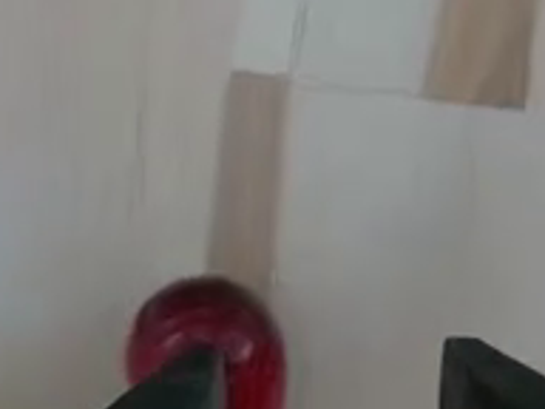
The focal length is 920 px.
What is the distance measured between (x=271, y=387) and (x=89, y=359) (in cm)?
2.5

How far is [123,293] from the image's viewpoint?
12.7cm

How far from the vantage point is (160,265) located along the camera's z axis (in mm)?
128

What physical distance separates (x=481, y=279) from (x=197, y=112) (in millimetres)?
47

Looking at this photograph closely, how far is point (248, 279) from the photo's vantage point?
0.129 meters

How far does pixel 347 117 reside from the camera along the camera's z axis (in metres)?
0.132

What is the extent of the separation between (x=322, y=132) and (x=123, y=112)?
2.8cm

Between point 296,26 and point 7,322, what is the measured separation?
5.8 centimetres

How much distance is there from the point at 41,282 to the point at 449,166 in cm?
6.0

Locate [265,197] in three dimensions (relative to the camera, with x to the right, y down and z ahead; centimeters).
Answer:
(-0.1, -0.1, 13.0)

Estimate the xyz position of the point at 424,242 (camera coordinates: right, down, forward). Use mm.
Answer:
(21, 5, 132)

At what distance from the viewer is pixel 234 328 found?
12.1cm

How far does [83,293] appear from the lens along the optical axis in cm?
12.6

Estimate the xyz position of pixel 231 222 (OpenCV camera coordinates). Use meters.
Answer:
(-0.006, 0.003, 0.129)

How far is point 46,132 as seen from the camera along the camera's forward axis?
127 millimetres

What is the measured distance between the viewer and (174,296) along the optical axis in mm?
124

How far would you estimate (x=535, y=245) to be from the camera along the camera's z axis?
0.134 m
